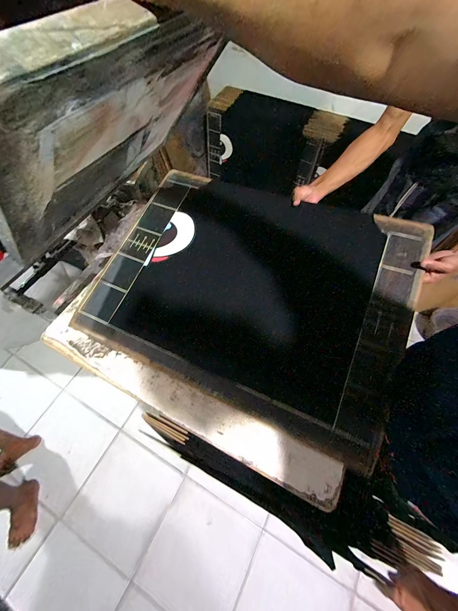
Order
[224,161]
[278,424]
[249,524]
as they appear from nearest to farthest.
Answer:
[278,424] < [249,524] < [224,161]

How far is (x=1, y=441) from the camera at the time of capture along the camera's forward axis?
1.05 metres

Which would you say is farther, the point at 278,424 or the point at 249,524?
the point at 249,524

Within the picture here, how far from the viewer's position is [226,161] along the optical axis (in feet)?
5.96

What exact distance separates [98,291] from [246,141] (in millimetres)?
1591

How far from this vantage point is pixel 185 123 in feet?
5.41

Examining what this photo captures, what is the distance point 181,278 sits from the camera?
67.8 cm

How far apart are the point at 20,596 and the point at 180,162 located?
8.149ft

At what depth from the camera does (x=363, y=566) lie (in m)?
0.55

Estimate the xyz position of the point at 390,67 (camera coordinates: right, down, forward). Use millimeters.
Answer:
(134, -197, 196)

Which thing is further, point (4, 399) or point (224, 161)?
point (224, 161)

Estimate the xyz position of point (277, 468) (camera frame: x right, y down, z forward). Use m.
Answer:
(0.103, 0.345, 0.499)

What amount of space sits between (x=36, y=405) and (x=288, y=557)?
4.705 ft

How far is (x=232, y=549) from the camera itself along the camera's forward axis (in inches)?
41.18

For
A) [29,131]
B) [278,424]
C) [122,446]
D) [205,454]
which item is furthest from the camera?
[122,446]

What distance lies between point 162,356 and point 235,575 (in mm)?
1123

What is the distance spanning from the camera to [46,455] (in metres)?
1.18

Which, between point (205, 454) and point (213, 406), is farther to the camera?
point (205, 454)

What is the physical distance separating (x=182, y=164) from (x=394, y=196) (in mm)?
1550

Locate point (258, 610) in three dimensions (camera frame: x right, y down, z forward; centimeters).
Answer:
(12.1, 124.2, 96.5)

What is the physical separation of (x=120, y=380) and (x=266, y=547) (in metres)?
1.08

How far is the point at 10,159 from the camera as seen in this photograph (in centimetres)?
24.0

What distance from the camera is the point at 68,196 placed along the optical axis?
2.525 feet
